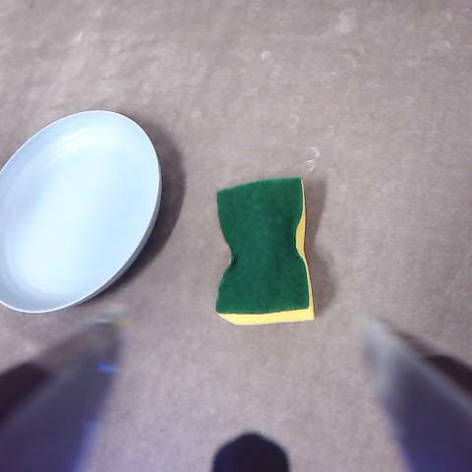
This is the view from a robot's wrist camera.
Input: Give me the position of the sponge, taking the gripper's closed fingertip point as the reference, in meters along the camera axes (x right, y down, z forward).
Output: 0.015, 0.010, 0.168
